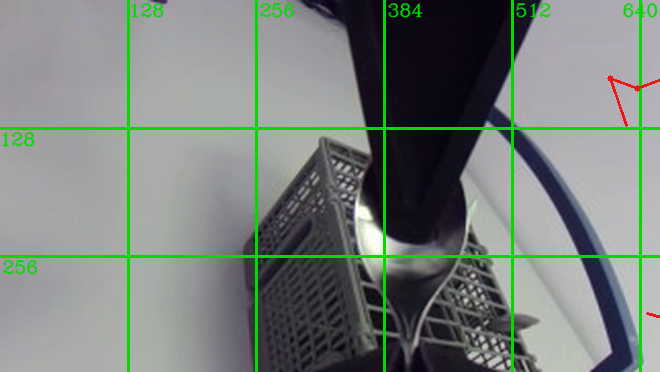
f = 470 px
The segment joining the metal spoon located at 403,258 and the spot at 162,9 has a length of 58.2 cm.
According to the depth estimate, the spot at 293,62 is 70.5 cm from the camera.
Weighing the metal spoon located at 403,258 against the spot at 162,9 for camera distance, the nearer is the metal spoon located at 403,258.
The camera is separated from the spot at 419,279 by 11.1 cm.
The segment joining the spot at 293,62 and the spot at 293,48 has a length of 5.5 cm.
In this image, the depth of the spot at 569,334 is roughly 64.6 cm.
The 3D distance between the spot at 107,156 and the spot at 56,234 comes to 9.2 cm.
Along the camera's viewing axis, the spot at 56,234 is 27.4 cm out.
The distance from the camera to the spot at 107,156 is 34.9 cm.
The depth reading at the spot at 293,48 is 74.6 cm.
